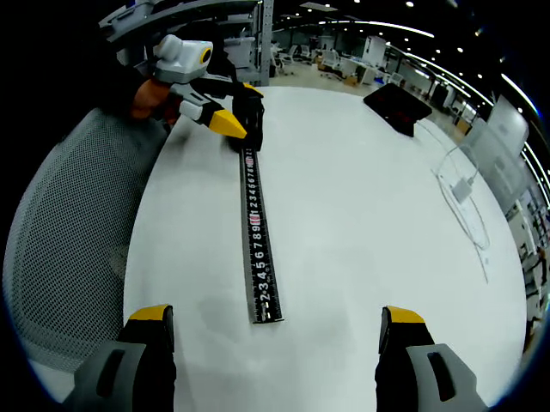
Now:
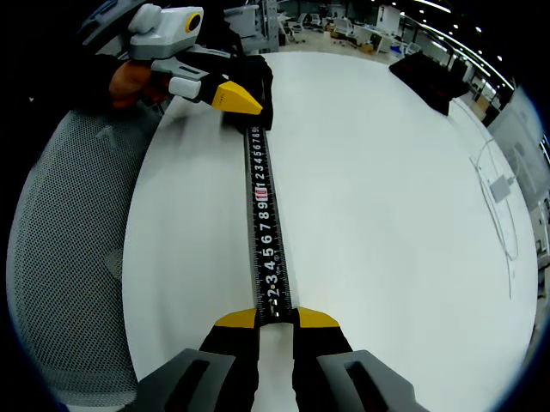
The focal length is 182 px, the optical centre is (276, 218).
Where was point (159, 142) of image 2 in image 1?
[165, 155]
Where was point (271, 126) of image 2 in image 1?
[260, 148]
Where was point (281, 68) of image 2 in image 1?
[270, 101]
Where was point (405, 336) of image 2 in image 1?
[378, 311]
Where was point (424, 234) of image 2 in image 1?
[385, 229]
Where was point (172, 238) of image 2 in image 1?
[177, 227]
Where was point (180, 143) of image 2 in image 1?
[181, 158]
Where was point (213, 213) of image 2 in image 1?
[213, 209]
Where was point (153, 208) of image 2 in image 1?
[160, 204]
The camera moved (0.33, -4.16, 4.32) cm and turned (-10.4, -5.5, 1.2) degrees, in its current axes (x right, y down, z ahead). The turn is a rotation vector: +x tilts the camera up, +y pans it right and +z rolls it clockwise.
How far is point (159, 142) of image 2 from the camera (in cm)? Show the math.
Same point in image 1: (165, 155)
Lens distortion: too large to triangulate
Depth ≈ 21.4 cm
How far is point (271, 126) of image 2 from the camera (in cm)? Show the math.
Same point in image 1: (260, 148)
Lens distortion: too large to triangulate
Depth ≈ 19.7 cm
